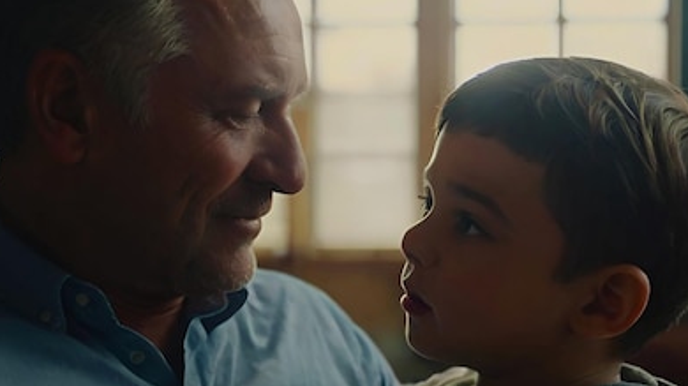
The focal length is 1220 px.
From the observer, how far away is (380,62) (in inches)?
200

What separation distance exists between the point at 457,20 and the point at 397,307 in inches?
47.8

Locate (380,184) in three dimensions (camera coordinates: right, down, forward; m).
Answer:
(0.15, -0.04, 5.08)

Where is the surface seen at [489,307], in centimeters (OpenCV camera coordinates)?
(13, 11, 112)

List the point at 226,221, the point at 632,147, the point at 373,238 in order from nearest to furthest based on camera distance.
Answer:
the point at 632,147, the point at 226,221, the point at 373,238

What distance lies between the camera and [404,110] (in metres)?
5.07

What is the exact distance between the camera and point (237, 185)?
1.31 m

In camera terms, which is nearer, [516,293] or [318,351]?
[516,293]

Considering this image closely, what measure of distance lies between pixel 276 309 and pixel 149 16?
398mm

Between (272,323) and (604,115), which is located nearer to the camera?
(604,115)

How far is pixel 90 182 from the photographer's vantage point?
1311mm

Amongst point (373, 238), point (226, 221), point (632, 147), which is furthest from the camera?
point (373, 238)

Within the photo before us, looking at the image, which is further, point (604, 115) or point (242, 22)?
point (242, 22)

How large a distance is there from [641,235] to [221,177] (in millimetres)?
444

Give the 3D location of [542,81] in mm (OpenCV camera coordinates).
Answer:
(184, -103, 1126)

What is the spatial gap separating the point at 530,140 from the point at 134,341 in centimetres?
44

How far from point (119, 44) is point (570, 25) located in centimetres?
382

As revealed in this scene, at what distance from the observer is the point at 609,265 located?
44.0 inches

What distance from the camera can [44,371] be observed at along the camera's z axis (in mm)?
1157

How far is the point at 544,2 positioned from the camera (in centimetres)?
494

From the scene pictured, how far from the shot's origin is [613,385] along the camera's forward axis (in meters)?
1.12

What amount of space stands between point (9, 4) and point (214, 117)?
0.84ft

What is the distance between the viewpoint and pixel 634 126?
1.09 metres
